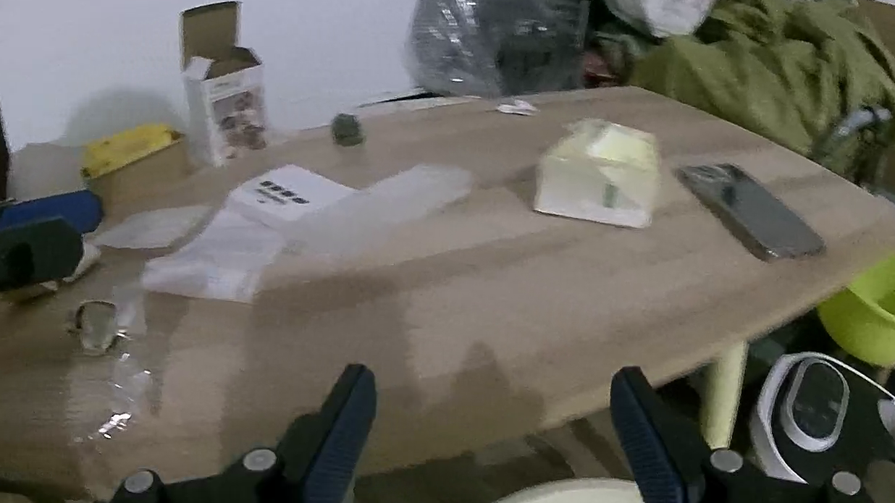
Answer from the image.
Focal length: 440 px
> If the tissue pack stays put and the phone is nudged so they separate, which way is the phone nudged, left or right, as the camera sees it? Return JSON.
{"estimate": "right"}
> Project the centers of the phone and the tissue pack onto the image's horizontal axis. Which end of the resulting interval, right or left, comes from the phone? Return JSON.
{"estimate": "right"}
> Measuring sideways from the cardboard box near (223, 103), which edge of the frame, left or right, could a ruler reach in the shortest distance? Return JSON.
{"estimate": "left"}
